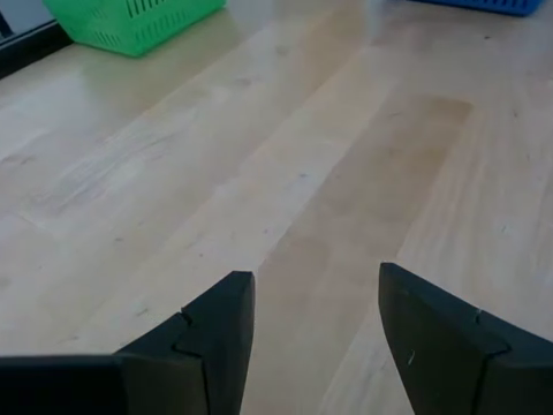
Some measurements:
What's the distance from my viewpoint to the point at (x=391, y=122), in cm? 20.9 cm
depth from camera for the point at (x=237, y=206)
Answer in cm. 17.8 cm
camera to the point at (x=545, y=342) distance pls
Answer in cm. 6.2 cm
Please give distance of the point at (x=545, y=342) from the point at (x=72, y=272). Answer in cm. 16.8 cm
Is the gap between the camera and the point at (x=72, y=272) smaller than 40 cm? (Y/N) Y
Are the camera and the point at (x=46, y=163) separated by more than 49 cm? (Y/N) N
